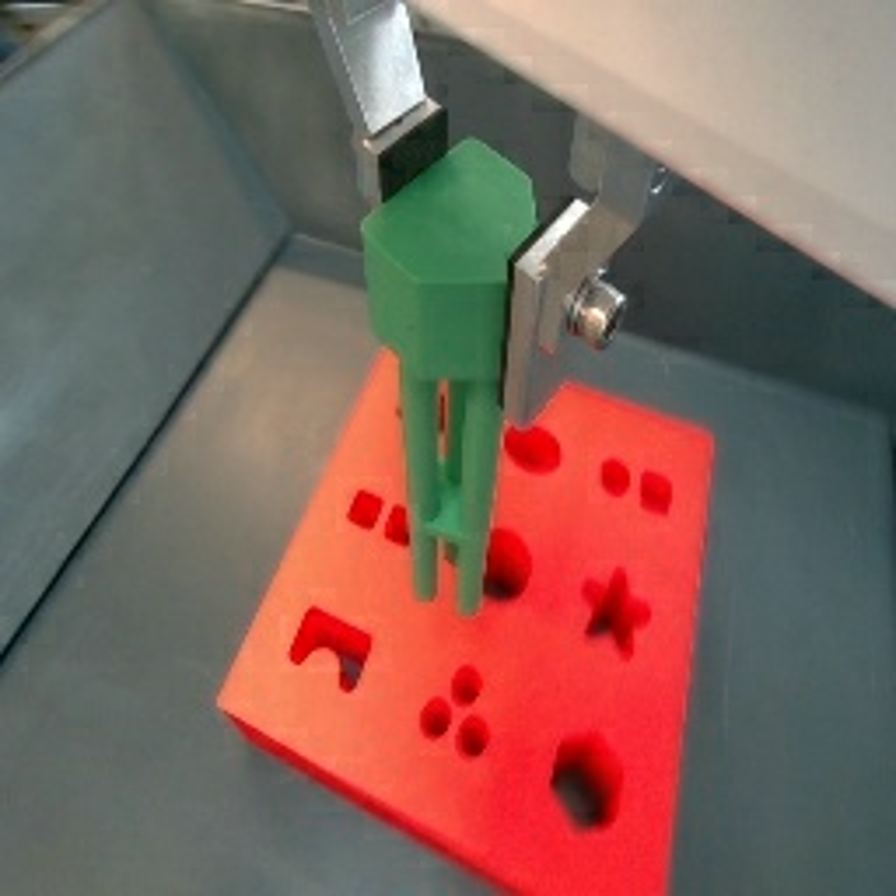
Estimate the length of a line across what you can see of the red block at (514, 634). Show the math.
Physical size ≈ 23.1 cm
Edges: (269, 596), (687, 661)
Size in pixels = √((687 - 269)² + (661 - 596)²) = 423 px
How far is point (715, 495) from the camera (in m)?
0.39
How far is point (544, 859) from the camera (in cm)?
24.8
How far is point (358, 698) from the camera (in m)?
0.28
